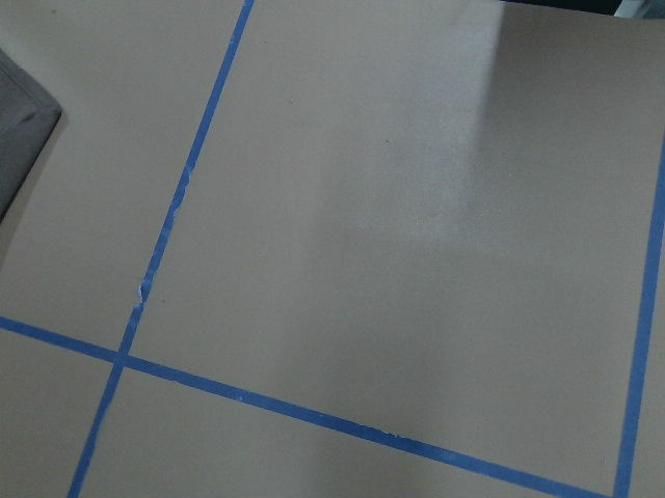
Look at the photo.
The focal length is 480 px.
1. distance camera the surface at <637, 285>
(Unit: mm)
373
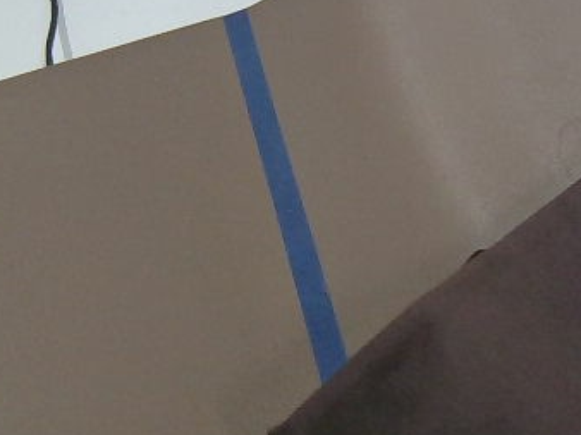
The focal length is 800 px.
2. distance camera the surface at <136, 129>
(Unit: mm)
310
